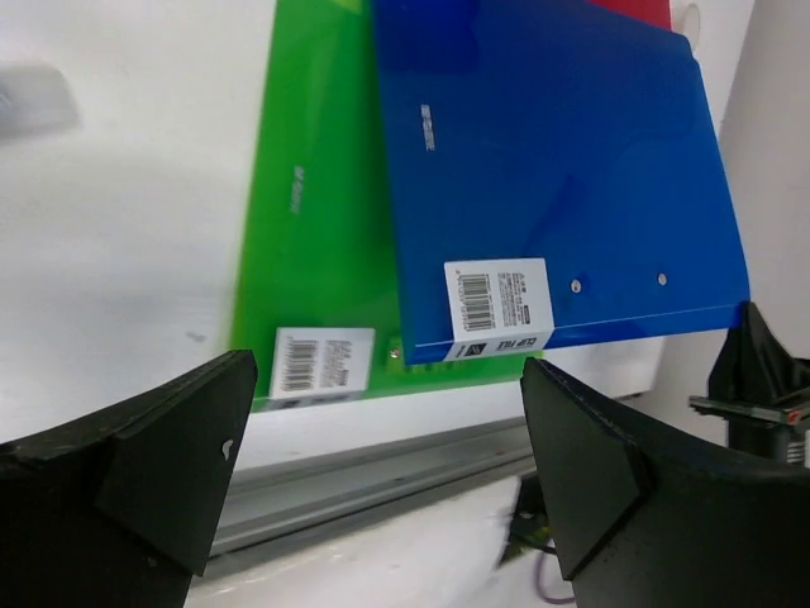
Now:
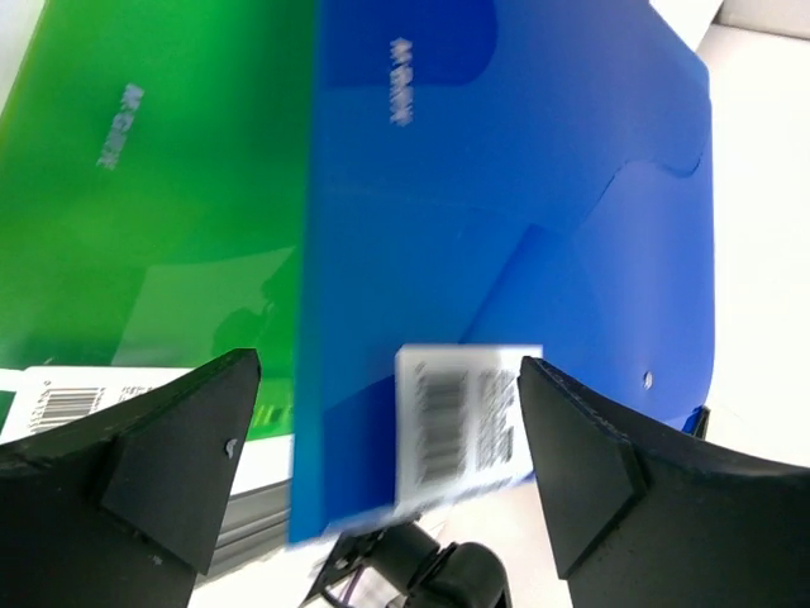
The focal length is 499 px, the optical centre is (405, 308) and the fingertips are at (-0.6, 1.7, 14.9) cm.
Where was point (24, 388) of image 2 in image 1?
[279, 340]
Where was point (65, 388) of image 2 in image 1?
[298, 340]
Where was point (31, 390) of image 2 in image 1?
[281, 342]
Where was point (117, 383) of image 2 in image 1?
[323, 337]
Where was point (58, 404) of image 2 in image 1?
[298, 350]
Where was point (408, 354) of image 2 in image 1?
[449, 266]
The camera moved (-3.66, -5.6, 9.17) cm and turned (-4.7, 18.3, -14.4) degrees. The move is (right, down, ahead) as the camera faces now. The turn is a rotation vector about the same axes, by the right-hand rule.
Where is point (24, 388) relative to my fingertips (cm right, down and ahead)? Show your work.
Match in image 1: (279, 340)
Lens distortion: small
Corrected for the turn = (279, 340) rotated by (4.7, -18.3, 14.4) degrees = (90, 241)
Shift in y = 241 - 388 = -147 px
Pixels from centre = 241 - 308 = -67 px
Depth = (focal length * move down - pixels from centre * move ahead) / shift = (499 * (-5.6) - (-67) * 9.17) / (-147) = (-2794.4 - (-614.39)) / (-147) = -2180.01 / (-147) = 14.8 cm
Right of the camera: about -11.5 cm
Down from the camera: about 2.4 cm
From the fingertips = (right, down, depth) - fingertips = (-11.5, 2.4, 14.8) - (-0.6, 1.7, 14.9) = (-10.9, 0.7, -0.1) cm
If I closed now, would that point be between the fingertips? no
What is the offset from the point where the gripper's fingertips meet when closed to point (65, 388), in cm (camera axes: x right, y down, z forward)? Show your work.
Match in image 1: (298, 340)
Lens distortion: small
Corrected for the turn = (298, 340) rotated by (4.7, -18.3, 14.4) degrees = (114, 247)
Shift in y = 247 - 388 = -141 px
Pixels from centre = 247 - 308 = -61 px
Depth = (focal length * move down - pixels from centre * move ahead) / shift = (499 * (-5.6) - (-61) * 9.17) / (-141) = (-2794.4 - (-559.37)) / (-141) = -2235.03 / (-141) = 15.9 cm
Right of the camera: about -11.0 cm
Down from the camera: about 2.6 cm
From the fingertips = (right, down, depth) - fingertips = (-11.0, 2.6, 15.9) - (-0.6, 1.7, 14.9) = (-10.4, 0.9, 1.0) cm
If I closed now, would that point be between the fingertips? no
